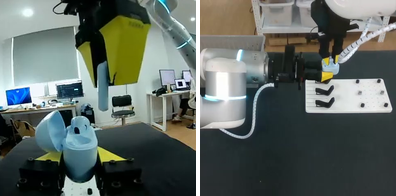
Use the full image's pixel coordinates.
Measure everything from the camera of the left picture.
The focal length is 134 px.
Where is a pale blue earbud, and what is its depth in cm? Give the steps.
Location: (103, 87)
Edge pixels: (102, 61), (102, 111)
Size in pixels = 111 - 61 = 50 px
Actual size ≈ 3.2 cm
Depth = focal length × actual size / size in pixels = 134 × 3.2 / 50 = 8.6 cm
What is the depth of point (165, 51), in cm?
250.2
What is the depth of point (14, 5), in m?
1.594
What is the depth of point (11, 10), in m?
1.693
